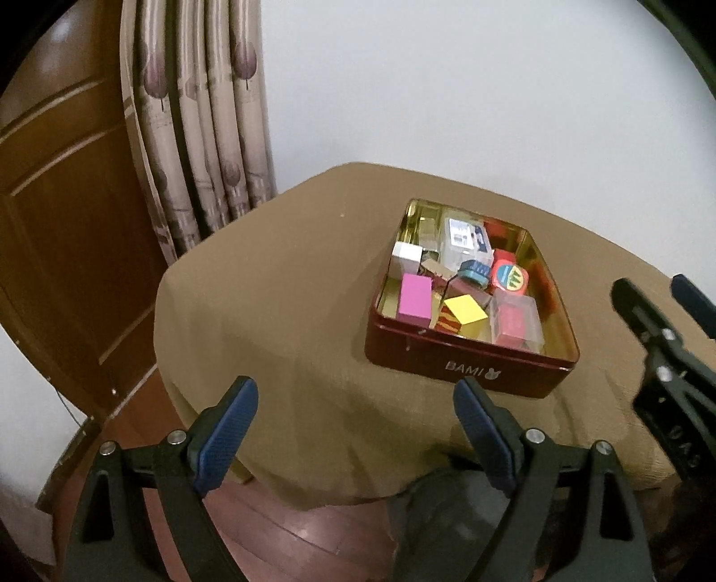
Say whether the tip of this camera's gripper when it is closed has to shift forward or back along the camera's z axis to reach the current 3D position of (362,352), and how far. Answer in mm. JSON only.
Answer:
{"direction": "forward", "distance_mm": 112}

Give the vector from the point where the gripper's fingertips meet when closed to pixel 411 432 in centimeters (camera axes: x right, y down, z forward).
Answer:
(4.3, 7.1, 7.4)

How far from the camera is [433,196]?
1.740 feet

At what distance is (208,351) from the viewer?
0.290 meters

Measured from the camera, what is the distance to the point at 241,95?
0.642 meters

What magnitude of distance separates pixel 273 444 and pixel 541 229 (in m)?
0.610

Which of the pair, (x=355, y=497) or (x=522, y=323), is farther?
(x=355, y=497)

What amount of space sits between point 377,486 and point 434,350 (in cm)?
18.3

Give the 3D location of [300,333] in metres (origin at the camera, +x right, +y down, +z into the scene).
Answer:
(-0.056, 0.028, 0.256)

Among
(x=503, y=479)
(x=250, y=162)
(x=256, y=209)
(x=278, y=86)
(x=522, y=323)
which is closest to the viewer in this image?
(x=503, y=479)

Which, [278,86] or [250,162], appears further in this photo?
[250,162]

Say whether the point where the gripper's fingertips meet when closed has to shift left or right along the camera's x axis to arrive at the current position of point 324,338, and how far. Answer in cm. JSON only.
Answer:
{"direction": "left", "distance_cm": 3.2}

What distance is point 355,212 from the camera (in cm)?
45.1

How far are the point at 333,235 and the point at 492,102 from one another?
1.703ft

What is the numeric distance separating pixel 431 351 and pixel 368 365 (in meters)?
0.060

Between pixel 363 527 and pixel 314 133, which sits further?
pixel 314 133

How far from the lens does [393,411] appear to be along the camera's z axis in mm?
205

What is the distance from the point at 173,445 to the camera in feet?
0.214

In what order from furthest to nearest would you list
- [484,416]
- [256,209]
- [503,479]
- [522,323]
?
[256,209] > [522,323] > [484,416] > [503,479]

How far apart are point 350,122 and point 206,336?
0.689 metres

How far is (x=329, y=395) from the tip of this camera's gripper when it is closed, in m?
0.108

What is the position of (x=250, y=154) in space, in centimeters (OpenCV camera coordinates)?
(-36.9, -50.7, 78.6)

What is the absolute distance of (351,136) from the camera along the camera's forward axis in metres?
0.692

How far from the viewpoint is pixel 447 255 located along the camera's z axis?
1.015ft

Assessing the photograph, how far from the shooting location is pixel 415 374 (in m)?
0.225

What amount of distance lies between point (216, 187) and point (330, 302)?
0.729 m

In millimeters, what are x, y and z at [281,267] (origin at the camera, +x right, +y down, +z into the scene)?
(-97, -44, 330)
